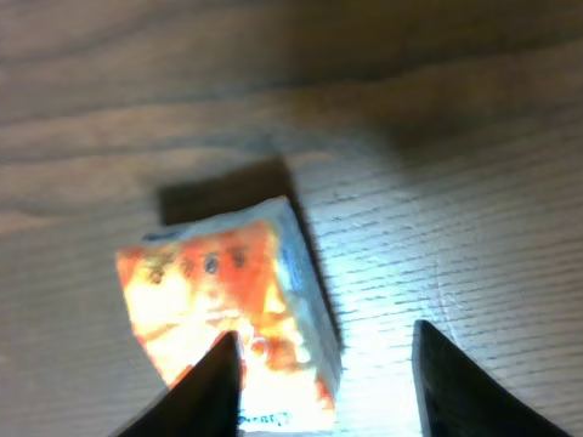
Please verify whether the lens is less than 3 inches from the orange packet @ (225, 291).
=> No.
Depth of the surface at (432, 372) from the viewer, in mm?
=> Somewhere near 76 millimeters.
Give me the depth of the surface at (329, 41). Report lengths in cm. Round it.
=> It's about 12 centimeters away.
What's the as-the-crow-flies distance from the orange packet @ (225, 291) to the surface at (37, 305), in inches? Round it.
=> About 4 inches apart.
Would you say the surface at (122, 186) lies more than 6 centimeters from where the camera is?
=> Yes.
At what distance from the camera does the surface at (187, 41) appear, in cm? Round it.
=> Roughly 12 centimeters.
